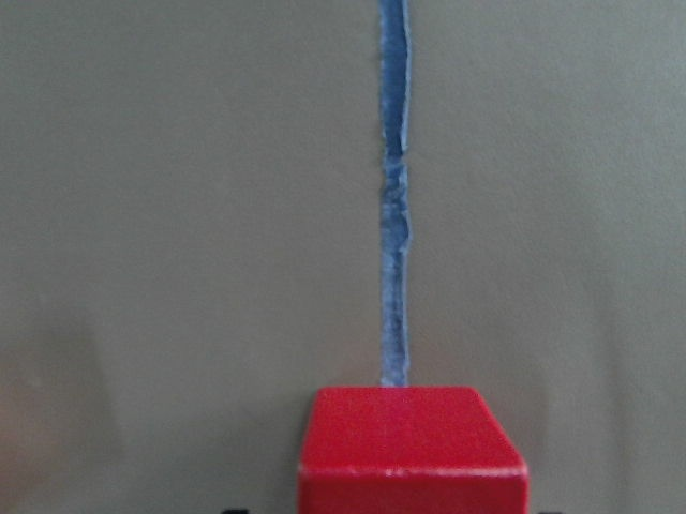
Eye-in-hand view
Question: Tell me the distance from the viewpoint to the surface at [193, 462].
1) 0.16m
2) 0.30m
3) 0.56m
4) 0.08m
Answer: 1) 0.16m

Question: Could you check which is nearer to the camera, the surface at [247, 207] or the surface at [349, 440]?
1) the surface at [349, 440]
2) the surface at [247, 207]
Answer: 1) the surface at [349, 440]

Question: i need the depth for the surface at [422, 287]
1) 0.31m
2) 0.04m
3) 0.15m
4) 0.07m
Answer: 3) 0.15m

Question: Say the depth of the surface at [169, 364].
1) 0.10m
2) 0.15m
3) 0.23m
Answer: 2) 0.15m

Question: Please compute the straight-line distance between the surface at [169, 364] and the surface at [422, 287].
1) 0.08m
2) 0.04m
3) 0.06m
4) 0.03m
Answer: 1) 0.08m

